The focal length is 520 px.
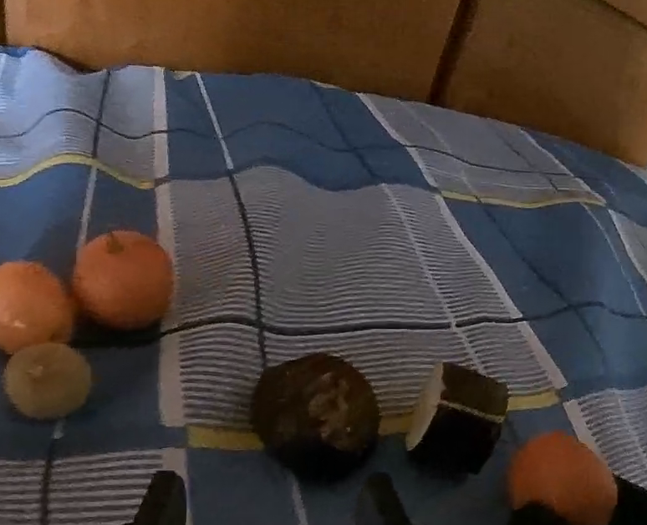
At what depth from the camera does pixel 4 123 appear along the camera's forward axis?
0.277 m

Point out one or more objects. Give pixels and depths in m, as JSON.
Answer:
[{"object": "small greenish fruit", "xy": [46, 382], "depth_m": 0.140}, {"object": "dark round fruit", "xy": [316, 416], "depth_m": 0.153}]

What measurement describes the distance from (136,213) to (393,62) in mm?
312

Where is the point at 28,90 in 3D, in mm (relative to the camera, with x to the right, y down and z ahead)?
(-193, -126, 295)

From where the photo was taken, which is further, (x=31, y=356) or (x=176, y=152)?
(x=176, y=152)

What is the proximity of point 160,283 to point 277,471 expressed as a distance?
0.259ft

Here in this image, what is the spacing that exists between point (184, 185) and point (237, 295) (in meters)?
0.088

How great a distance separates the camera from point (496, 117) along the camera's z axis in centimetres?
51.6

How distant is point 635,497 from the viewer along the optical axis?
0.139 m

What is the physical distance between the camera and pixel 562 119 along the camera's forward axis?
0.538 meters

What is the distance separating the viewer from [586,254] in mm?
313

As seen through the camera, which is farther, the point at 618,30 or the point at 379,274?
the point at 618,30

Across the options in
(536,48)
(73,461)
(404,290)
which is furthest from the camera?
(536,48)

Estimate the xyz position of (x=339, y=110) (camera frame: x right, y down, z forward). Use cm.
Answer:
(1.4, -11.7, 38.4)

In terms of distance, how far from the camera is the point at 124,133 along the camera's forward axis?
0.930 feet

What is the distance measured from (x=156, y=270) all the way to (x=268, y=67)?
0.300 metres

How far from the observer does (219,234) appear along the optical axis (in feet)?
0.767

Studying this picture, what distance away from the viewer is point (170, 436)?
152 millimetres
